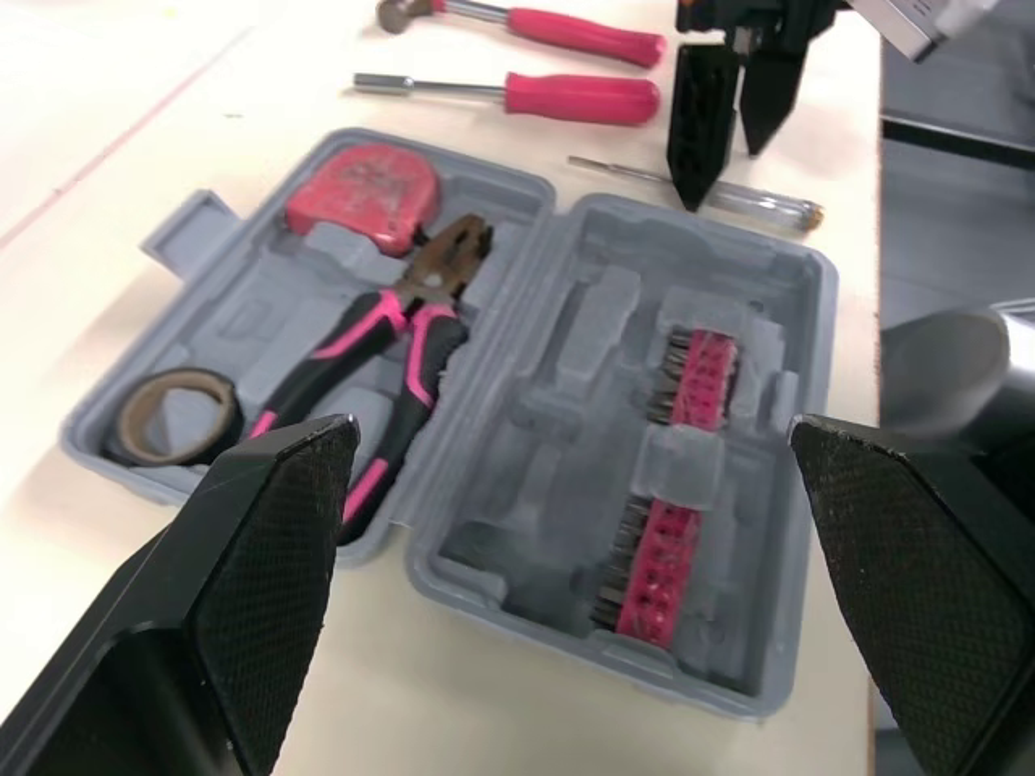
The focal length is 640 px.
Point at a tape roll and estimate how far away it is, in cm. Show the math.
Pixel: (126, 445)
Edge pixels: (115, 417), (243, 417)
Size in pixels = 243 - 115 = 128 px
True size ≈ 4.5 cm
Depth = focal length · true size / size in pixels = 640 · 4.5 / 128 = 22.5 cm
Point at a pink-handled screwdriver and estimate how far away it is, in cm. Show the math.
Pixel: (570, 97)
Edge pixels: (354, 86), (659, 104)
Size in pixels = √((659 - 354)² + (104 - 86)²) = 306 px
True size ≈ 17.5 cm
Depth = focal length · true size / size in pixels = 640 · 17.5 / 306 = 36.6 cm
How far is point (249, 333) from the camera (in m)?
0.25
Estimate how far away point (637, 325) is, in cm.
25.8
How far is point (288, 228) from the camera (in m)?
0.28
